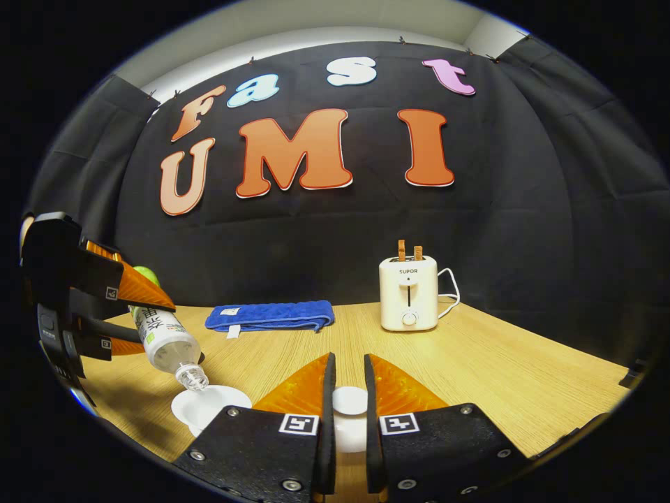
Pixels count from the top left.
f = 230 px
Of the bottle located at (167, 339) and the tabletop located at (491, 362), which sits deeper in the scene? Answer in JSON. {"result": "tabletop"}
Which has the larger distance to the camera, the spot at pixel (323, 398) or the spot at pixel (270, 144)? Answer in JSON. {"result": "spot at pixel (270, 144)"}
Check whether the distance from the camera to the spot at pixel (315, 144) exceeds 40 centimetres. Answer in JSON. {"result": true}
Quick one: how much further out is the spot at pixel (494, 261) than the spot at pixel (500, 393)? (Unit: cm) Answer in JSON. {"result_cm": 45}
